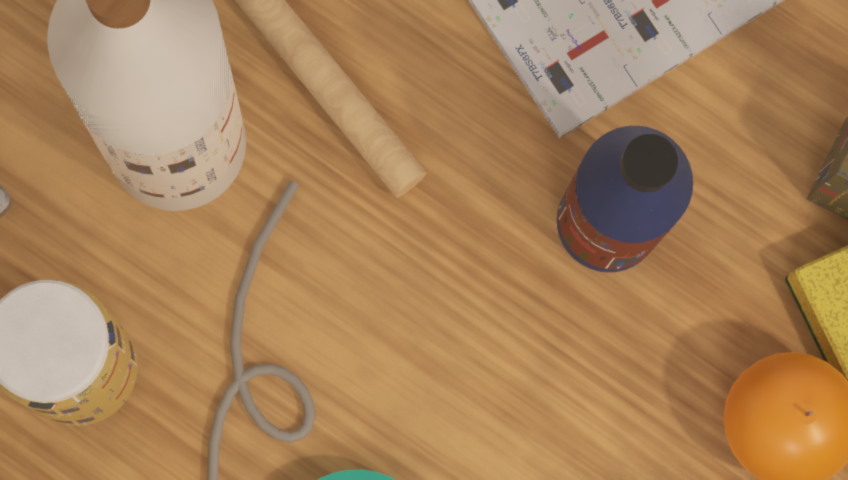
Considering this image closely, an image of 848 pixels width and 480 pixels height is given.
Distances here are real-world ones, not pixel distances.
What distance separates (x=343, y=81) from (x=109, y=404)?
0.247m

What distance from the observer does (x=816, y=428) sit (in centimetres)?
109.3

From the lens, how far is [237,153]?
1146 millimetres

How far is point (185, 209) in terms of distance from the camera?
3.857ft

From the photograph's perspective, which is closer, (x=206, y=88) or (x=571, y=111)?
(x=206, y=88)

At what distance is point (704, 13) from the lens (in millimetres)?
1204

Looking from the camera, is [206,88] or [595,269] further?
[595,269]

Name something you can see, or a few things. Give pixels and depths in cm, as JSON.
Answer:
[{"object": "bottle", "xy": [624, 198], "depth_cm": 104.1}]

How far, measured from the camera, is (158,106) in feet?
3.098

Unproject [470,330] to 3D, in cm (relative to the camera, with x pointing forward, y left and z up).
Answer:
(117.0, -2.9, -5.6)

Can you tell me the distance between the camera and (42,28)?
119.6 cm

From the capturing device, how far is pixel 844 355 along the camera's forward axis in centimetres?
114.5

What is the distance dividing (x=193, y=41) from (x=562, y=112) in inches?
12.75

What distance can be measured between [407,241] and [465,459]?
5.55 inches

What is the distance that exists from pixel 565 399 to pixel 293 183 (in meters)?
0.217

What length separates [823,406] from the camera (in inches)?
43.13

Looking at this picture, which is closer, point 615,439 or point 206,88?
point 206,88

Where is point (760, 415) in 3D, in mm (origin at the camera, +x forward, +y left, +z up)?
(1099, -197, -103)
